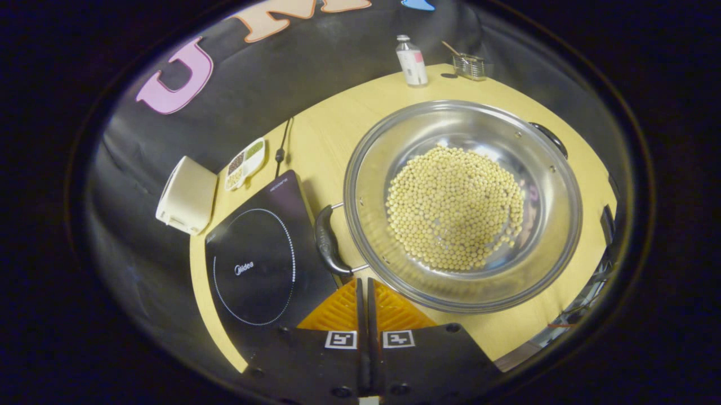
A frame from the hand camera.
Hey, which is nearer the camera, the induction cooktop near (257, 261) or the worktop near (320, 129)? induction cooktop
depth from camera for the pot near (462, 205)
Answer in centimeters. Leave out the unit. 20.5
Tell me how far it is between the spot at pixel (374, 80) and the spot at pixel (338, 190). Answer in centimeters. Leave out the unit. 46.8
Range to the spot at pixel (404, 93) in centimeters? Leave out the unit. 36.1
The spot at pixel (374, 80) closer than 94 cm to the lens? Yes.
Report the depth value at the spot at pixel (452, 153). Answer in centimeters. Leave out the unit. 23.7
